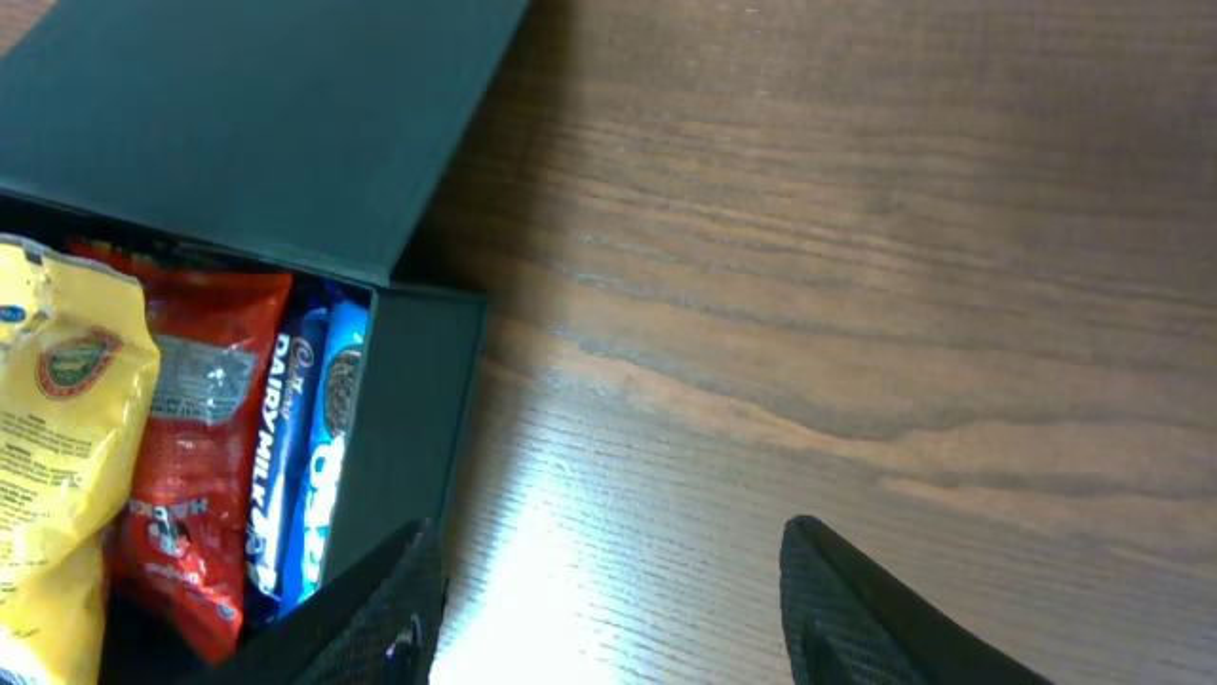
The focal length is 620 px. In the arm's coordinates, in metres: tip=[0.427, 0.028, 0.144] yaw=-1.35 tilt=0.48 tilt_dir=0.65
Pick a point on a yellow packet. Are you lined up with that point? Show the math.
Yellow packet: at (78, 351)
Spot straight below the gripper: (685, 429)
Error right in the picture ≈ -0.202 m
Error up in the picture ≈ 0.030 m
Picture right, in the arm's axes = (cos(yaw), sin(yaw)) = (cos(-1.35), sin(-1.35)) = (0.219, -0.976)
Picture up, in the arm's axes = (-sin(yaw), cos(yaw)) = (0.976, 0.219)
Move = error right × picture right + error up × picture up = -0.202 × (0.219, -0.976) + 0.030 × (0.976, 0.219) = (-0.015, 0.204) m
Target = tip + move = (0.427, 0.028) + (-0.015, 0.204) = (0.412, 0.232) m
Distance to move = √((-0.015)² + 0.204²) = 0.205 m
Lined up (within 0.02 m)? 0.205 ≥ 0.02, so no
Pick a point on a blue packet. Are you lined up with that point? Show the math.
Blue packet: at (293, 377)
Spot straight below the gripper: (685, 429)
Error right in the picture ≈ -0.151 m
Error up in the picture ≈ 0.020 m
Picture right, in the arm's axes = (cos(yaw), sin(yaw)) = (cos(-1.35), sin(-1.35)) = (0.219, -0.976)
Picture up, in the arm's axes = (-sin(yaw), cos(yaw)) = (0.976, 0.219)
Move = error right × picture right + error up × picture up = -0.151 × (0.219, -0.976) + 0.020 × (0.976, 0.219) = (-0.014, 0.152) m
Target = tip + move = (0.427, 0.028) + (-0.014, 0.152) = (0.413, 0.180) m
Distance to move = √((-0.014)² + 0.152²) = 0.153 m
Lined up (within 0.02 m)? 0.153 ≥ 0.02, so no
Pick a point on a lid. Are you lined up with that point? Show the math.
Lid: at (242, 124)
Spot straight below the gripper: (685, 429)
Error right in the picture ≈ -0.152 m
Error up in the picture ≈ 0.111 m
Picture right, in the arm's axes = (cos(yaw), sin(yaw)) = (cos(-1.35), sin(-1.35)) = (0.219, -0.976)
Picture up, in the arm's axes = (-sin(yaw), cos(yaw)) = (0.976, 0.219)
Move = error right × picture right + error up × picture up = -0.152 × (0.219, -0.976) + 0.111 × (0.976, 0.219) = (0.075, 0.173) m
Target = tip + move = (0.427, 0.028) + (0.075, 0.173) = (0.502, 0.201) m
Distance to move = √(0.075² + 0.173²) = 0.189 m
Lined up (within 0.02 m)? 0.189 ≥ 0.02, so no
